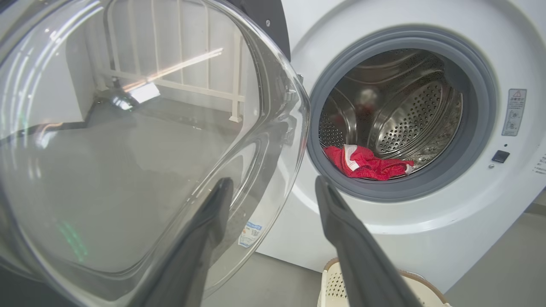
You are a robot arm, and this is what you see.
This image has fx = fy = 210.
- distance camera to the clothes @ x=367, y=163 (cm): 52.0
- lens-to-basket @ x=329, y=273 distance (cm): 49.6
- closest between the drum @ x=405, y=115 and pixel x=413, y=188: pixel x=413, y=188
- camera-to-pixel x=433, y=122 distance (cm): 61.2
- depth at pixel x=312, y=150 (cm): 44.9
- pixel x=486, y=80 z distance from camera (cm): 31.4
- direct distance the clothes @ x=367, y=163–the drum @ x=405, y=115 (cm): 27.8
